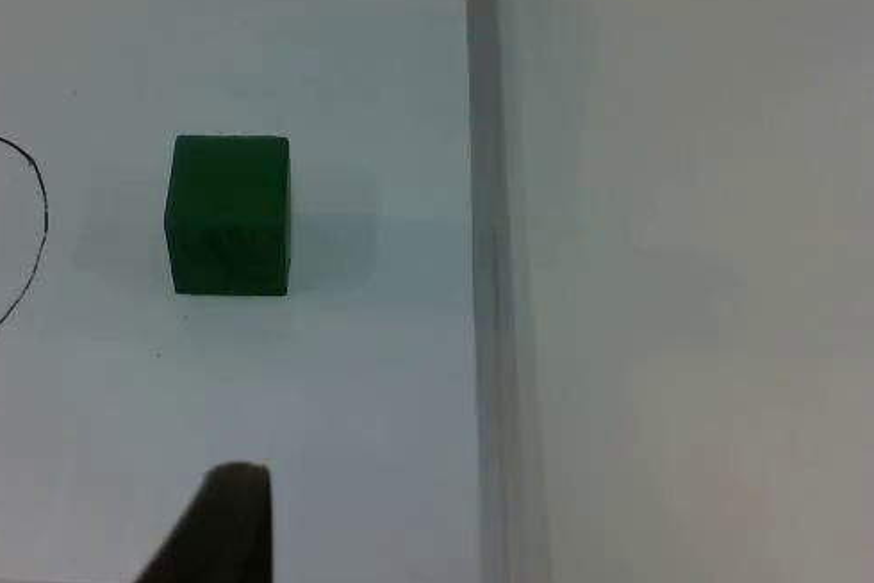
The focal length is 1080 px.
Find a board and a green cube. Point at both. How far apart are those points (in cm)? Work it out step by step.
Board: pixel (40, 457), depth ≈ 42.7 cm
Green cube: pixel (230, 180), depth ≈ 44.7 cm
Gap across the image ≈ 13.2 cm
Depth gap = 44.7 − 42.7 = 2.0 cm
Straight-line distance = √(gap across the image² + depth gap²) = √(13.2² + 2.0²) = 13.4 cm
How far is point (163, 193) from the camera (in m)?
0.515
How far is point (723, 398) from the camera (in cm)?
43.6
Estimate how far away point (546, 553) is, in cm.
39.6
